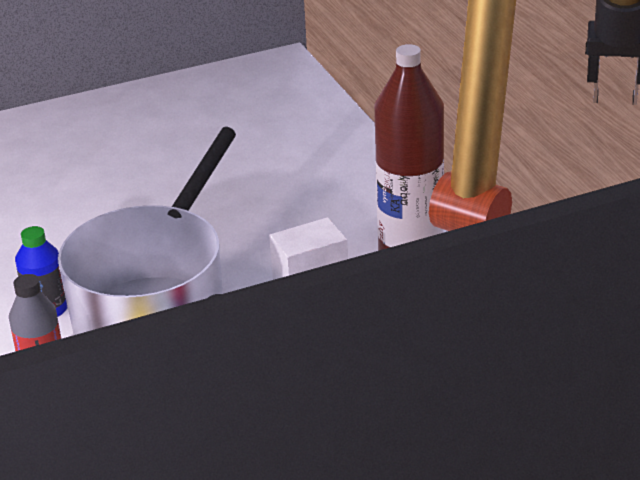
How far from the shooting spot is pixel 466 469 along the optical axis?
1258mm

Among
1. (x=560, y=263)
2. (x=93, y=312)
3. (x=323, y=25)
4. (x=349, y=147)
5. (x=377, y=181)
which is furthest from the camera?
(x=323, y=25)

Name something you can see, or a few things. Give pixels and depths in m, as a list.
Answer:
- bottle (42,265): 1.876 m

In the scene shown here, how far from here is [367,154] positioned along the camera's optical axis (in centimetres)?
222.7

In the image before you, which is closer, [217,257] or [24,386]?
[24,386]

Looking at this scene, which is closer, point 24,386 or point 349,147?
point 24,386

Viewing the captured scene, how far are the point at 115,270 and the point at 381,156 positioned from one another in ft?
1.26

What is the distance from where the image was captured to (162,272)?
197.8 centimetres

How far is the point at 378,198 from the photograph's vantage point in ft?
6.35

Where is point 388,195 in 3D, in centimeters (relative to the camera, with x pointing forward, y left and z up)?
(190.9, -8.8, 5.7)

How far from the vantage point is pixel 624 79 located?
4266mm

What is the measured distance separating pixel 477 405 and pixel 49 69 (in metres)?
1.36

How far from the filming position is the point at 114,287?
196.8 centimetres

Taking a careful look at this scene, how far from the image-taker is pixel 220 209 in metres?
2.12

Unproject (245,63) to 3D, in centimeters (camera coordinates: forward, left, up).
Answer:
(248.9, 12.5, 29.6)

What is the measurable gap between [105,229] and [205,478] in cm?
82.3

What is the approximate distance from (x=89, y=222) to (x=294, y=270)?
27.0 cm

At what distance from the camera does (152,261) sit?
77.51 inches
